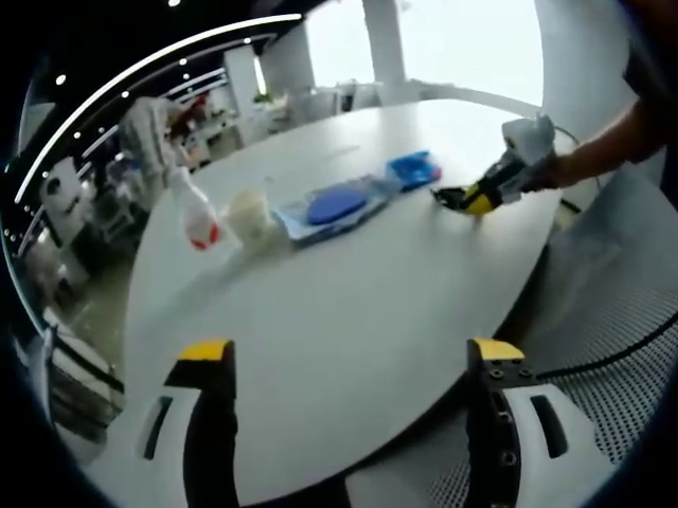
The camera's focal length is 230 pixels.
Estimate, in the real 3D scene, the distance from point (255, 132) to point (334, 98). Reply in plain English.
Around 156.2cm.
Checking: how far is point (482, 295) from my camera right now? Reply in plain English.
23.4cm, roughly.
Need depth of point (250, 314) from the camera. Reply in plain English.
Approximately 26.1cm.
